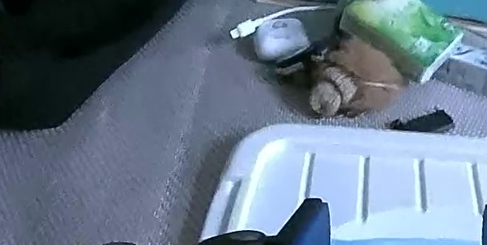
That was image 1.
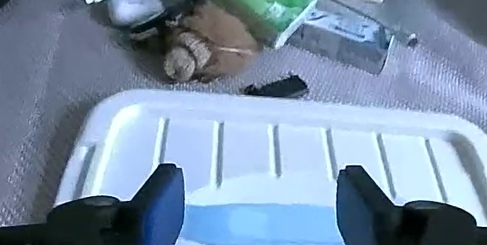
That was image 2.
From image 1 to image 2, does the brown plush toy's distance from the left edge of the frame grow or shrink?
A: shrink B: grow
A
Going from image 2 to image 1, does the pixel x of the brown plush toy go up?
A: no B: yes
B
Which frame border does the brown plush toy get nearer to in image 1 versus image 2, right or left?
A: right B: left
A
